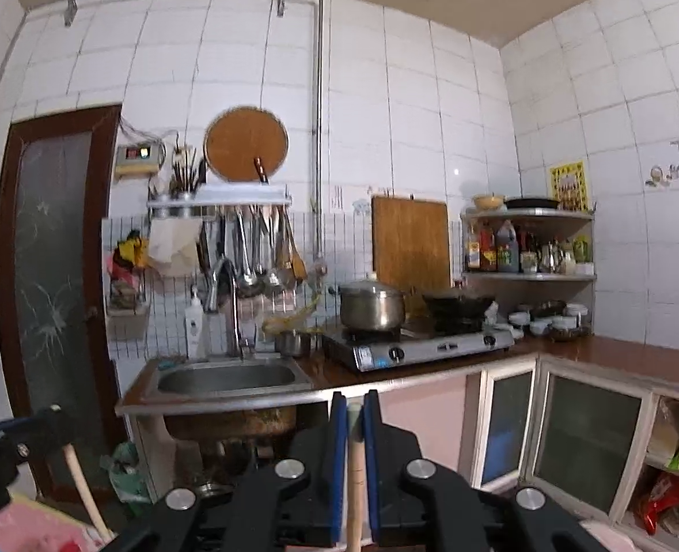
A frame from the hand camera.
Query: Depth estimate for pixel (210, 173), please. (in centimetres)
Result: I'd estimate 140.1 cm.
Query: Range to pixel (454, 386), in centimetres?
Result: Approximately 120.2 cm.
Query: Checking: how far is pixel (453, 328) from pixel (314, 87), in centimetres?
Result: ~129.2 cm
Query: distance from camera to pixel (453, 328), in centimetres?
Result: Maybe 136.1 cm.
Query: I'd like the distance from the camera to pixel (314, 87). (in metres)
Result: I'd estimate 1.569 m.
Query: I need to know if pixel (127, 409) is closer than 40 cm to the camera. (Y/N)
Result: N
